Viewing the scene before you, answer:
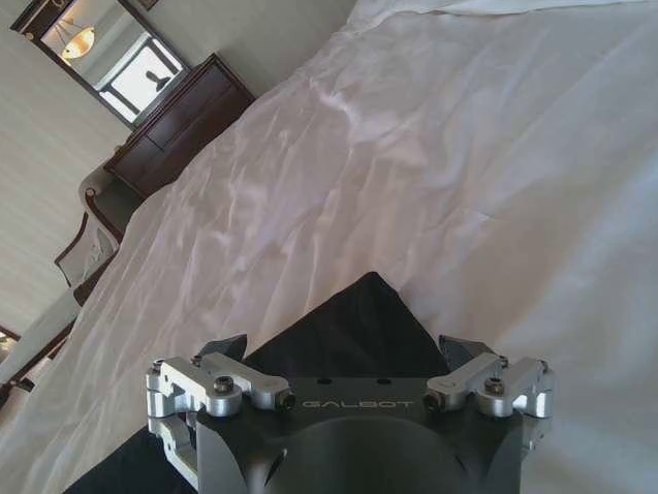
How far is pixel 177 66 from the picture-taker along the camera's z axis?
3.126m

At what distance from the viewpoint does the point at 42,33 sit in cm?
284.8

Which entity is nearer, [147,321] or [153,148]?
[147,321]

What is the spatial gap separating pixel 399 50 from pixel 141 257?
30.54 inches

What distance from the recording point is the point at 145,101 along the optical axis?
10.469 feet

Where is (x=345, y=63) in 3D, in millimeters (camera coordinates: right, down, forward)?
(40, -441, 974)

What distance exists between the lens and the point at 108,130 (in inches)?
128.30

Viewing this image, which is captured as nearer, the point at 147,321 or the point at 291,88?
the point at 147,321

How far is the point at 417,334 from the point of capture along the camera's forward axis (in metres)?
0.272

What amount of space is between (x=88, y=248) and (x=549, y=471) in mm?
3897

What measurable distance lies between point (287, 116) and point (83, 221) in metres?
3.207

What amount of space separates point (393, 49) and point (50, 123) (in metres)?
3.422

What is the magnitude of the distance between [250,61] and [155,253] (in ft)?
9.264

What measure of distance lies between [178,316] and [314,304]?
0.299m

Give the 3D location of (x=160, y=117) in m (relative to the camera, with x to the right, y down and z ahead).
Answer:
(-1.195, -0.921, 2.854)

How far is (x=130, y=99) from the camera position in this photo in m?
3.161

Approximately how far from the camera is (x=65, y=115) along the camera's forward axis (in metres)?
3.148

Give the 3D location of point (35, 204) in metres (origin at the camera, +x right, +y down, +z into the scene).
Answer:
(-2.492, -0.365, 3.386)

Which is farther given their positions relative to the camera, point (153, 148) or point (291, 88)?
point (153, 148)

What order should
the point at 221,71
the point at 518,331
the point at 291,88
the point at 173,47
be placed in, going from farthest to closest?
1. the point at 173,47
2. the point at 221,71
3. the point at 291,88
4. the point at 518,331

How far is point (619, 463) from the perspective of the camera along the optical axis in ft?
0.546

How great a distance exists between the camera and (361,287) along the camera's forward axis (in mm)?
321

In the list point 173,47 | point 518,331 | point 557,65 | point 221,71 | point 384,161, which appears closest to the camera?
point 518,331
